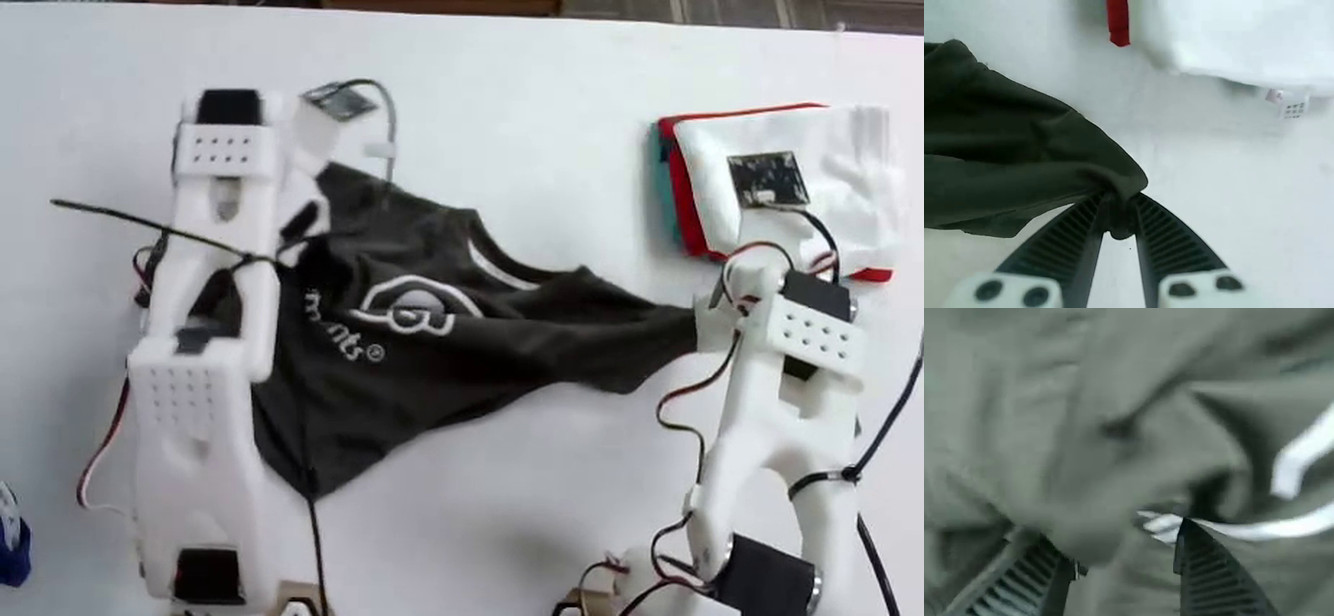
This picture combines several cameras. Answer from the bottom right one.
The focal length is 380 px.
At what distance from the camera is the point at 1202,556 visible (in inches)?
4.21

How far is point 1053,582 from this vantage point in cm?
9.8

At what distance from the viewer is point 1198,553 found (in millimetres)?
108

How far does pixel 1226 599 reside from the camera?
0.297 ft

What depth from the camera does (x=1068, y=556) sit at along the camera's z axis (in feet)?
0.38

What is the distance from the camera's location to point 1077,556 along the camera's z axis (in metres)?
0.12
